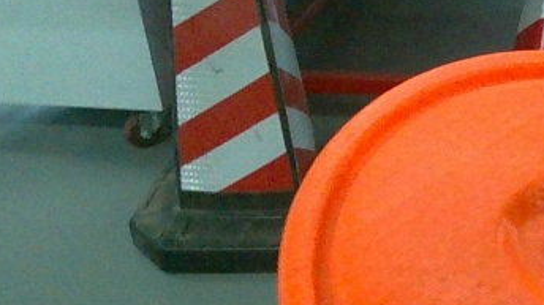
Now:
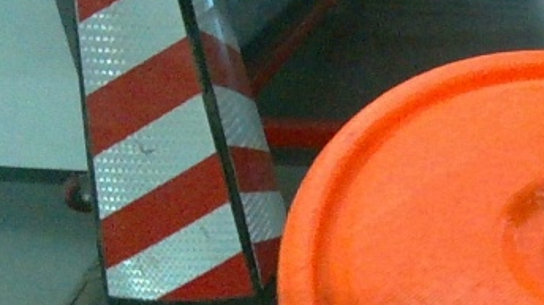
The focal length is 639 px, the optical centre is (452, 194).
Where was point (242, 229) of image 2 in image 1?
[286, 135]
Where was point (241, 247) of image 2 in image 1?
[285, 149]
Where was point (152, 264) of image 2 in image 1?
[217, 162]
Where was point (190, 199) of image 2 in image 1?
[248, 109]
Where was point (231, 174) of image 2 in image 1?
[279, 90]
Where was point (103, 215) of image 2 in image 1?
[181, 122]
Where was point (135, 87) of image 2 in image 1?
[210, 20]
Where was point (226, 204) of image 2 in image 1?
[275, 114]
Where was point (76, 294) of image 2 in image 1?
[150, 197]
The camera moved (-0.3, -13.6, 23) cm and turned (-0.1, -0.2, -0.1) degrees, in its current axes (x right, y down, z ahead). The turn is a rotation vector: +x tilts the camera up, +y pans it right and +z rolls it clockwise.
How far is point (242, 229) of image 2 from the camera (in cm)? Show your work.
Match in image 1: (286, 135)
Lens distortion: small
Corrected for the turn = (286, 135) rotated by (0.1, 0.2, 0.1) degrees = (288, 134)
Parallax in y = 134 − 229 = -95 px
Pixels from centre = 134 − 194 = -60 px
Depth = (focal length × move down − pixels from centre × move ahead) / parallax = (639 × (-13.6) − (-60) × 23) / (-95) = (-8690.4 − (-1380)) / (-95) = -7310.4 / (-95) = 77.0 cm
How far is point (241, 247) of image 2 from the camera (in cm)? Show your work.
Match in image 1: (285, 149)
Lens distortion: small
Corrected for the turn = (285, 149) rotated by (0.1, 0.2, 0.1) degrees = (287, 148)
Parallax in y = 148 − 247 = -99 px
Pixels from centre = 148 − 194 = -46 px
Depth = (focal length × move down − pixels from centre × move ahead) / parallax = (639 × (-13.6) − (-46) × 23) / (-99) = (-8690.4 − (-1058)) / (-99) = -7632.4 / (-99) = 77.1 cm
